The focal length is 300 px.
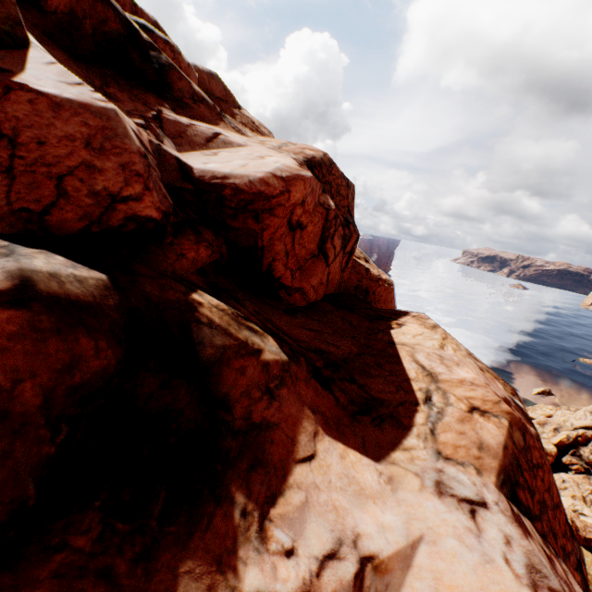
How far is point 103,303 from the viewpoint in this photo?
5625 millimetres

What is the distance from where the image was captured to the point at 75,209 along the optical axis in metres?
7.42

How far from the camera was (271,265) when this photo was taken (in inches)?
468

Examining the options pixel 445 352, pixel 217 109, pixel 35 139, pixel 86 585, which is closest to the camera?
pixel 86 585

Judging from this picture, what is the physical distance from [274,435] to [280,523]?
1.72 meters

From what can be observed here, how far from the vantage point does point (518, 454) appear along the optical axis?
8680mm

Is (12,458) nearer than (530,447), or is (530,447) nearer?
(12,458)

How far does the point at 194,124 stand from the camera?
43.4 feet

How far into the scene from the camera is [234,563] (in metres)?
5.10

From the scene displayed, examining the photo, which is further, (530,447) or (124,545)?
(530,447)

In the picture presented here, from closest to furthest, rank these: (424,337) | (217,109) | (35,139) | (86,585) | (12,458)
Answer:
1. (86,585)
2. (12,458)
3. (35,139)
4. (424,337)
5. (217,109)

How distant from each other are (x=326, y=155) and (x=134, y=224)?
43.3 ft

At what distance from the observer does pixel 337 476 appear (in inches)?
274

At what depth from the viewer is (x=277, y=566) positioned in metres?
5.29

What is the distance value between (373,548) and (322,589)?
4.25 feet

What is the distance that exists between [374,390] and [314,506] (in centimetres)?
428

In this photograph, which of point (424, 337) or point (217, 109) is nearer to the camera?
point (424, 337)

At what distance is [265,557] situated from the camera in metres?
5.35

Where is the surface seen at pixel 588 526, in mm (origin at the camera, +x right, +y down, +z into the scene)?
(20770, 16373, 21000)

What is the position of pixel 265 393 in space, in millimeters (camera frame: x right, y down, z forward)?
(-796, 2506, 7602)

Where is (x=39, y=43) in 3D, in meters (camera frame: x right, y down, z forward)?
(-8.38, -8.23, 9.66)

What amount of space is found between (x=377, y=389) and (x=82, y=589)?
8037 millimetres

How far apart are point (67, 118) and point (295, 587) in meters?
11.3
